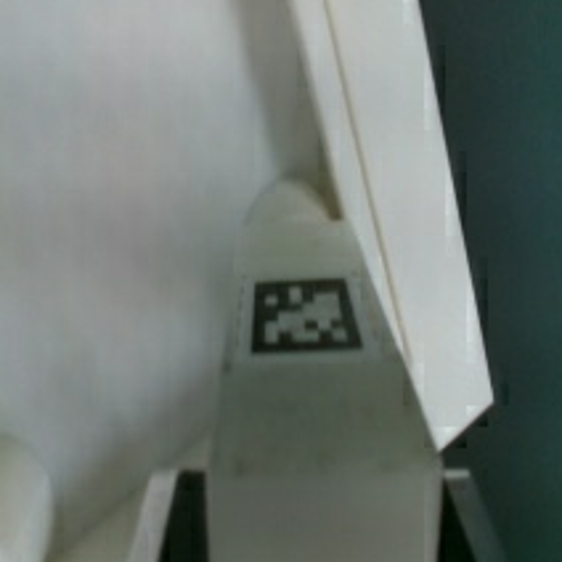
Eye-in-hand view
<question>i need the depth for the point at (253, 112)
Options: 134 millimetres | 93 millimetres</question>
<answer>134 millimetres</answer>
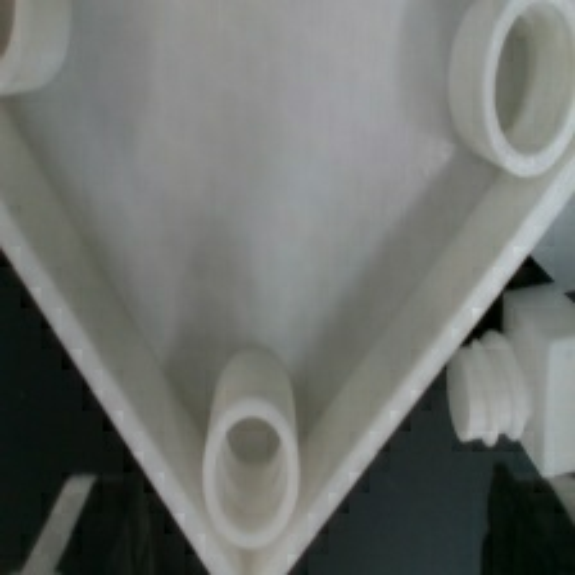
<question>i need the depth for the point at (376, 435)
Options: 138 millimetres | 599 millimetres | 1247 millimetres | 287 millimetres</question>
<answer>138 millimetres</answer>
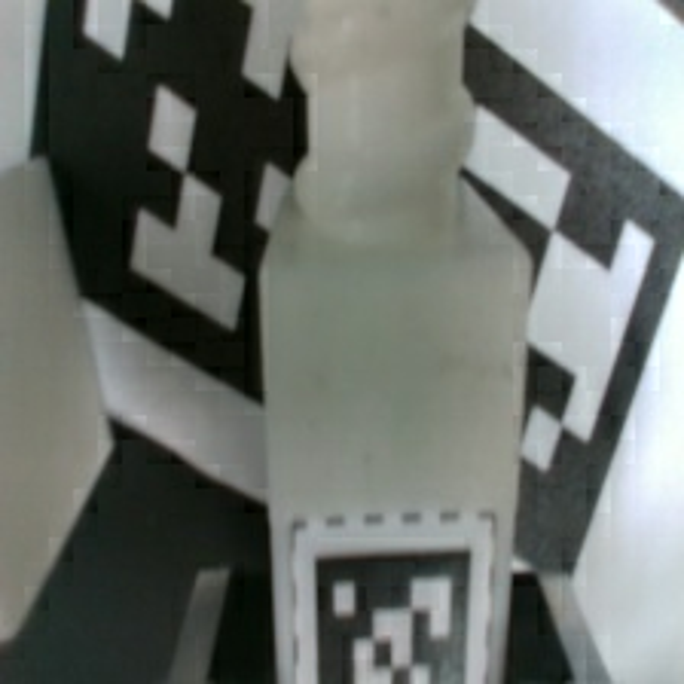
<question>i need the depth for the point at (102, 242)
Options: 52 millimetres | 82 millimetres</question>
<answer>82 millimetres</answer>
